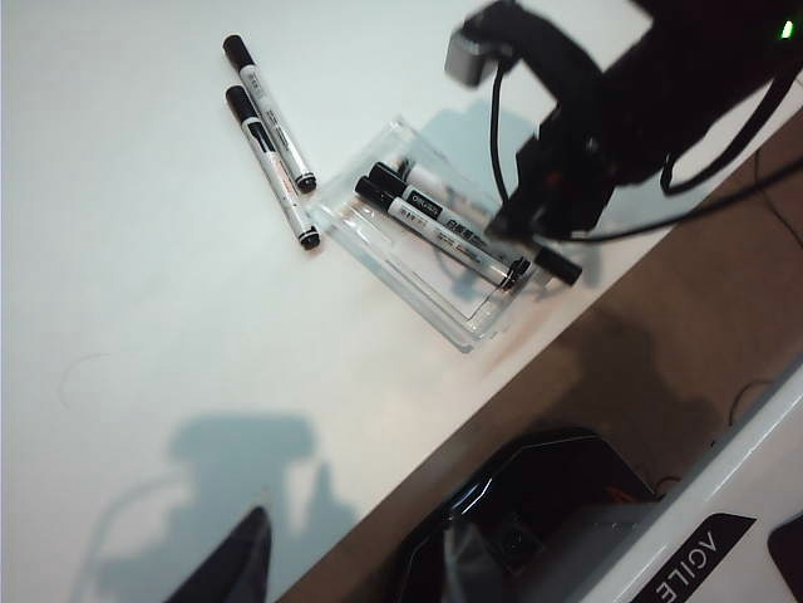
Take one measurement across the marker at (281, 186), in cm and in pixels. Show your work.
True size ≈ 14.6 cm
Opposite edges: (231, 87), (313, 247)
Apparent size = sqrt((313 - 231)^2 + (247 - 87)^2) = 180 px
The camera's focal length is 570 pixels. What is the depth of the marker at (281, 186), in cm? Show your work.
Distance from the camera = focal length * true size / apparent size = 570 * 14.6 / 180 = 46.2 cm
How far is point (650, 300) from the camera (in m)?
1.27
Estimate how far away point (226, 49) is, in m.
0.47
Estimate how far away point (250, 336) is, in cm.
41.8
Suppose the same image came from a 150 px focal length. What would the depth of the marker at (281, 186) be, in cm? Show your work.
Distance from the camera = focal length * true size / apparent size = 150 * 14.6 / 180 = 12.2 cm
